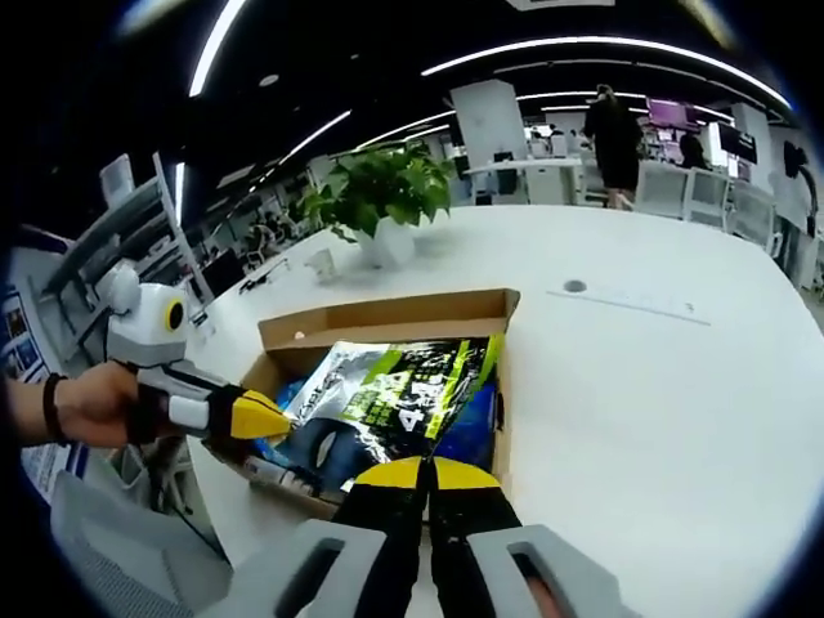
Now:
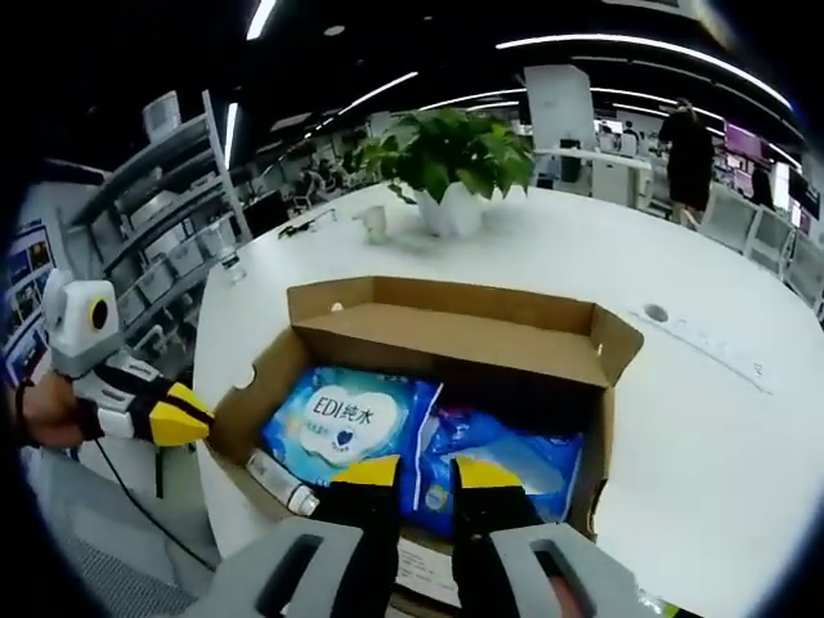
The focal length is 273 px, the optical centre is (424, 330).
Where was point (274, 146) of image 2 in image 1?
[222, 203]
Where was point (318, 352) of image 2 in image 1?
[289, 369]
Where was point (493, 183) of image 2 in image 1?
[420, 211]
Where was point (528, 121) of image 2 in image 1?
[461, 142]
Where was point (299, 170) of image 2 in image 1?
[248, 225]
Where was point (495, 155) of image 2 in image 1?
[416, 186]
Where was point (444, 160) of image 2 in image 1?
[374, 198]
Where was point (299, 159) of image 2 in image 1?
[246, 214]
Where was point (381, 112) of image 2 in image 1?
[320, 156]
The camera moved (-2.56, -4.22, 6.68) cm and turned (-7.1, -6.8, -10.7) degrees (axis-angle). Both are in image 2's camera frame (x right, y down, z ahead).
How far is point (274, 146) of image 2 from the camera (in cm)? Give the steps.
Match in image 1: (222, 203)
Lens distortion: too large to triangulate
Estimated depth ≈ 424.9 cm
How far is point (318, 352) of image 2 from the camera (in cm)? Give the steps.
Match in image 1: (289, 369)
Lens distortion: too large to triangulate
Estimated depth ≈ 26.9 cm
